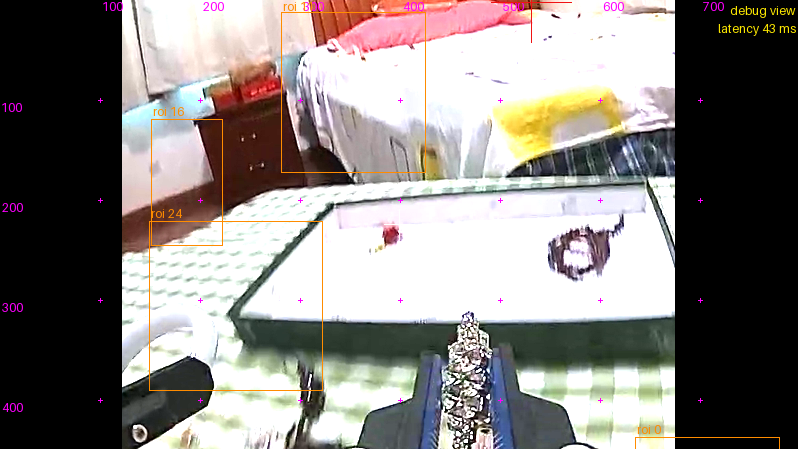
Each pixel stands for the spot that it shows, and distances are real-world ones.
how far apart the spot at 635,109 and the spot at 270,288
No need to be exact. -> around 24 in
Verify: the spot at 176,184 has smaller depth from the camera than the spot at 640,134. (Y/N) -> N
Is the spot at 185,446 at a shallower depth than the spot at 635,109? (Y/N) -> Y
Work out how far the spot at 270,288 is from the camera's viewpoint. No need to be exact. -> around 17 in
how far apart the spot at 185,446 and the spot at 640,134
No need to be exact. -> around 29 in
